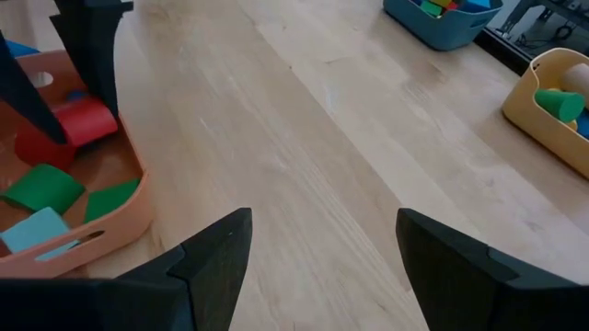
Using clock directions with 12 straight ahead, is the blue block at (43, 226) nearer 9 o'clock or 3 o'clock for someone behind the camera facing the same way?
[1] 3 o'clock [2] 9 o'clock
[2] 9 o'clock
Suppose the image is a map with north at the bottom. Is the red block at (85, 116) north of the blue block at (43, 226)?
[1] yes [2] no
[2] no
